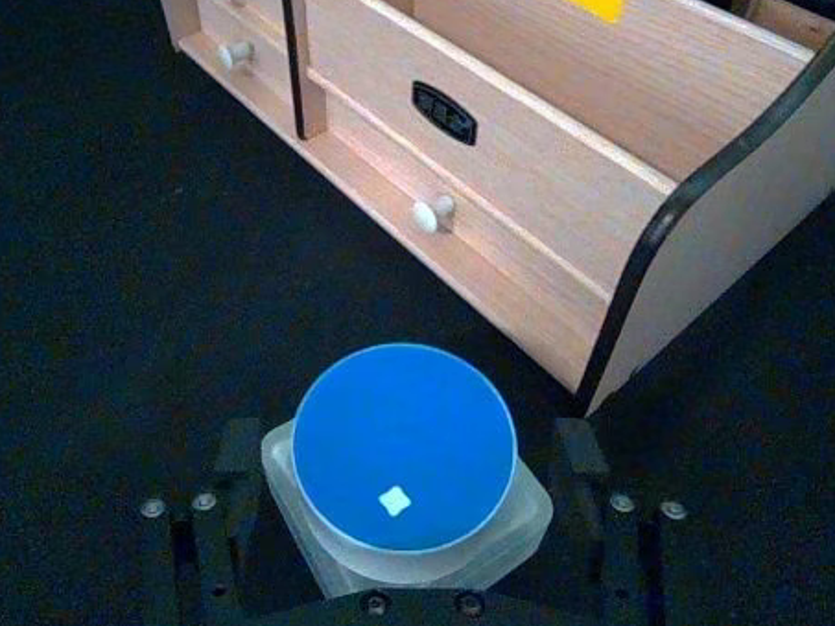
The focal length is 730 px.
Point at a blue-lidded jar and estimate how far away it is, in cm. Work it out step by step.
Location: (404, 448)
Edges: (291, 533), (514, 427)
Size in the image = √((514 − 291)² + (533 − 427)²) = 247 px
Actual size ≈ 6.2 cm
Distance = focal length × actual size / size in the image = 730 × 6.2 / 247 = 18.3 cm
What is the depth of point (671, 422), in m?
0.232
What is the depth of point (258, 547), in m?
0.209
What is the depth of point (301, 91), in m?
0.301
